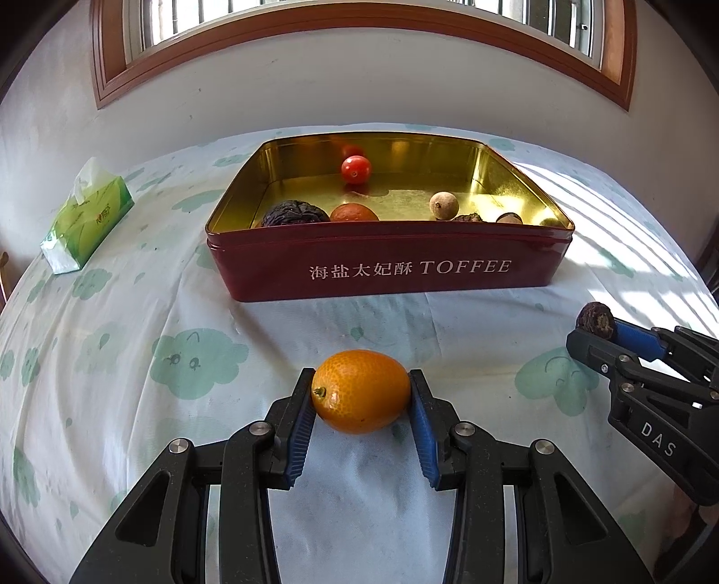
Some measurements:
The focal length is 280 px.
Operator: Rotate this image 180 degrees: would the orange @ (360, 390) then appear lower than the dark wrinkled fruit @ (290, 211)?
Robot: No.
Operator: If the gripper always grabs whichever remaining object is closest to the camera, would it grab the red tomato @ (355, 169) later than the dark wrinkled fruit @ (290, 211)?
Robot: Yes.
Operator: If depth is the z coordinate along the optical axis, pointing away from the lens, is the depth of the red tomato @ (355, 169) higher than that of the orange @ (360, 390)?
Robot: Yes.
